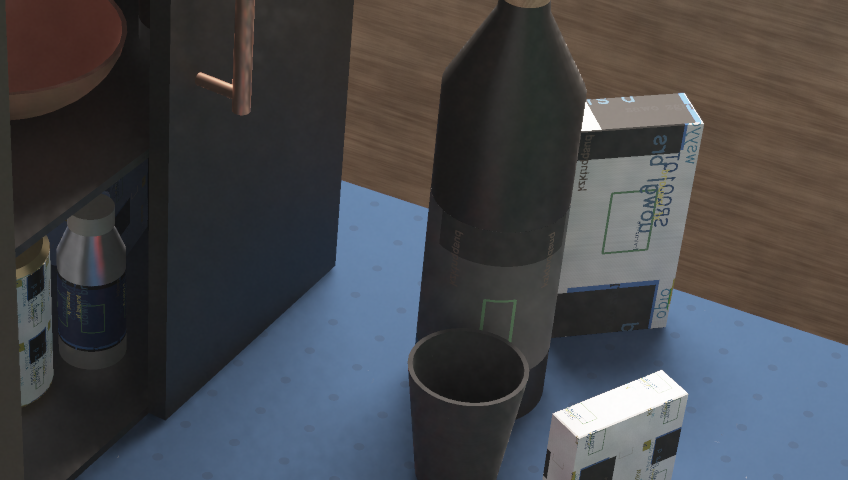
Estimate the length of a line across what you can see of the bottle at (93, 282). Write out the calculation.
Real size ≈ 4.3 cm
Opposite edges: (57, 282), (125, 282)
Size in pixels = 125 - 57 = 68 px
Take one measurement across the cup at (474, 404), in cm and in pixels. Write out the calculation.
Real size ≈ 6.6 cm
Opposite edges: (410, 404), (519, 404)
Size in pixels = 519 - 410 = 109 px
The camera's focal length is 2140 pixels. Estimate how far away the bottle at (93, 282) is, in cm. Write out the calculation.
Distance from the camera = focal length * real size / size in pixels = 2140 * 4.3 / 68 = 135.3 cm
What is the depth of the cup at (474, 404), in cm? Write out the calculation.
Distance from the camera = focal length * real size / size in pixels = 2140 * 6.6 / 109 = 129.6 cm
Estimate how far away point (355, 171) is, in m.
1.949
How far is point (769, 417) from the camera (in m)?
1.420
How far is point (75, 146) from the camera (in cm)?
124.7
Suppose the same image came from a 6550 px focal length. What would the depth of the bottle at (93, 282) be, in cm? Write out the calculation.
Distance from the camera = focal length * real size / size in pixels = 6550 * 4.3 / 68 = 414.2 cm
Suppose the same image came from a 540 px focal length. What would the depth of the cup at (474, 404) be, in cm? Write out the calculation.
Distance from the camera = focal length * real size / size in pixels = 540 * 6.6 / 109 = 32.7 cm
